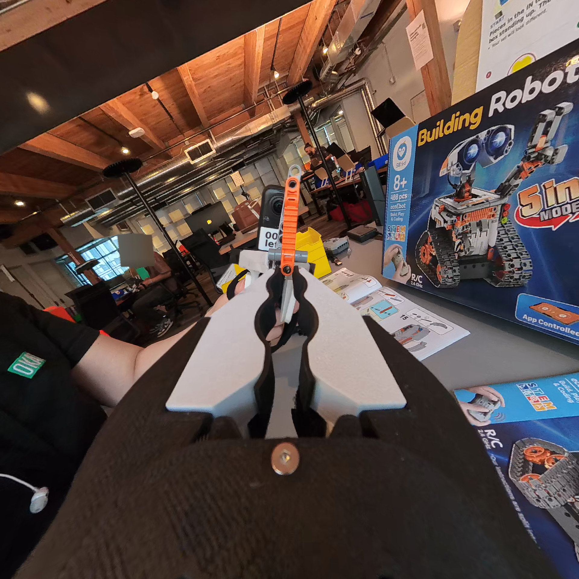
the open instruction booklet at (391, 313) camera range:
36.5 cm
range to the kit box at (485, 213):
24.8 cm
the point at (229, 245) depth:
187.7 cm
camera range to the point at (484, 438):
18.2 cm
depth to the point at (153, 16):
216.6 cm
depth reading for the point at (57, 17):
205.6 cm
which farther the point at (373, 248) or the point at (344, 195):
The point at (344, 195)
